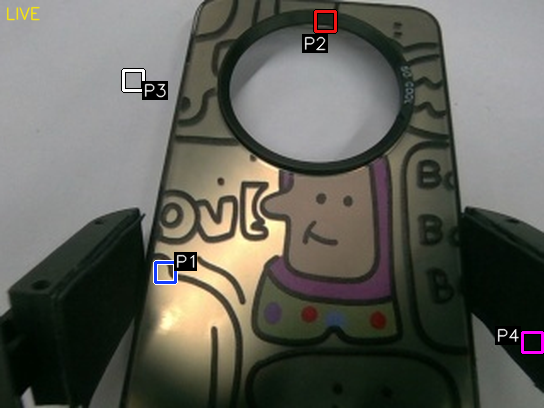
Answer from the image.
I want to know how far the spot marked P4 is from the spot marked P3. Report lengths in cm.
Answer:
They're about 12.6 cm apart.
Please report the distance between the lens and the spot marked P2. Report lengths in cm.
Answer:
11.3 cm.
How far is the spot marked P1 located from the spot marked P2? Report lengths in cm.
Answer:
It's about 8.8 cm.
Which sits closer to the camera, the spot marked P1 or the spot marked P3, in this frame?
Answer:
I'd say the spot marked P1.
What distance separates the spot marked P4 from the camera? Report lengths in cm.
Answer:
About 6.8 cm from the camera.
